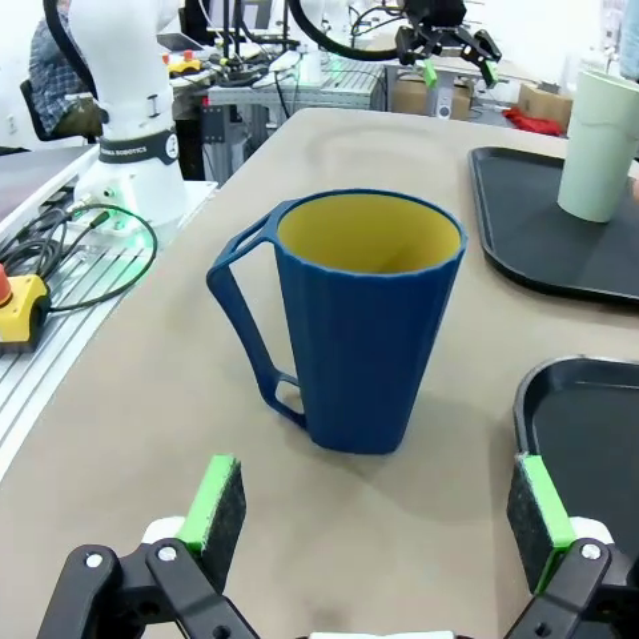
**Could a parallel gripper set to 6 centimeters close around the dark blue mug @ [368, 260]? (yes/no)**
No.

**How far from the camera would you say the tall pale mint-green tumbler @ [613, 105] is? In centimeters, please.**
39.8 centimeters.

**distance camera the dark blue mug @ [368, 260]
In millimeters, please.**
233 millimeters.

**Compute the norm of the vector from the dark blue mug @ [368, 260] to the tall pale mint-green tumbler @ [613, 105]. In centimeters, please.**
34.3 centimeters.

